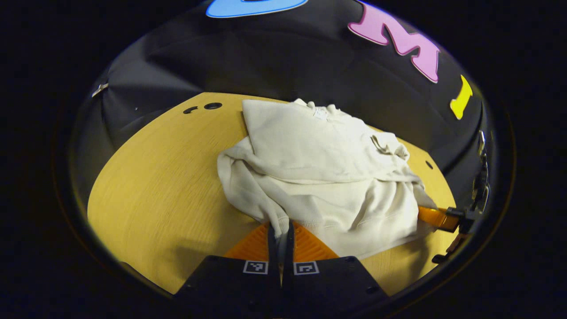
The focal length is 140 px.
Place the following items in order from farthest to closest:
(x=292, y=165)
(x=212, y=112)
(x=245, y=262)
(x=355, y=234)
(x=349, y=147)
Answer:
(x=212, y=112)
(x=349, y=147)
(x=292, y=165)
(x=355, y=234)
(x=245, y=262)

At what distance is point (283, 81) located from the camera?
353mm

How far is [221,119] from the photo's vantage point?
29.8 cm

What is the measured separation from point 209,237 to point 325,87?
460 millimetres

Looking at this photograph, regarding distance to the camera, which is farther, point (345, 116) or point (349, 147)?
point (345, 116)

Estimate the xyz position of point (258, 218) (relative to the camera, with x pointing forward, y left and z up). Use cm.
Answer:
(14.1, 2.7, -6.8)

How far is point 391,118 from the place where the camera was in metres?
0.36

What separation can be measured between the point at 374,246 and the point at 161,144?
0.41m

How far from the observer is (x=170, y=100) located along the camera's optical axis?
349mm

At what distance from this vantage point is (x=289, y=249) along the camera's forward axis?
88 mm

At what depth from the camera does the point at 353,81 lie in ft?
0.98

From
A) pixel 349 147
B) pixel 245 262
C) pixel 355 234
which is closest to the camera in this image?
pixel 245 262

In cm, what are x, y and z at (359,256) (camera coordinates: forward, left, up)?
(11.6, -9.1, -12.7)

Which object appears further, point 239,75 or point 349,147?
point 239,75

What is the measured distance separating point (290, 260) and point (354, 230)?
114mm

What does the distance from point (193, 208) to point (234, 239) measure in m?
0.07

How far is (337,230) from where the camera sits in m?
0.14

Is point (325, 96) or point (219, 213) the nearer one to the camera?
point (219, 213)

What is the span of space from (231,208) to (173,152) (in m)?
0.16

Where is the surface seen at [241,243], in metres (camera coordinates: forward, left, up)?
(0.093, 0.033, -0.072)

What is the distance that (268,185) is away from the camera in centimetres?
17.0

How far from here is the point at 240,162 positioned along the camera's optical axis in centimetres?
18.6

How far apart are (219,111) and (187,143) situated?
153mm
